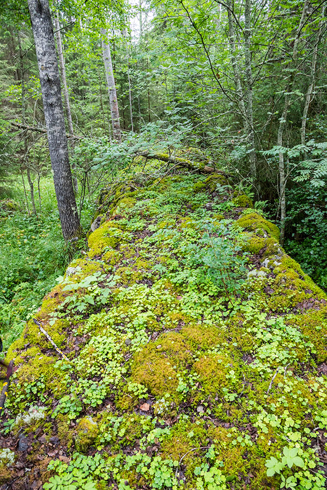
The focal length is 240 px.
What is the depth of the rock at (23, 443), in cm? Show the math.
Edges: (23, 433), (23, 451)
Real size: about 14.5 cm
Size in the image = 451 - 433 = 18 px
Distance from the camera = focal length * real size / size in the image = 240 * 14.5 / 18 = 193.3 cm
